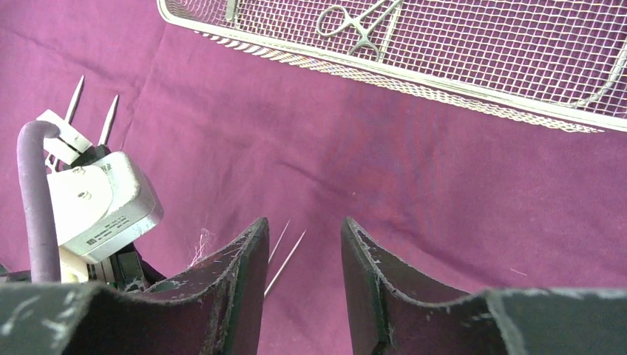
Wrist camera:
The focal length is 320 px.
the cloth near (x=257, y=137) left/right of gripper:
Left.
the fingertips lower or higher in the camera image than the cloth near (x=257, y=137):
Lower.
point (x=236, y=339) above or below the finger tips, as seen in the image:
Below.
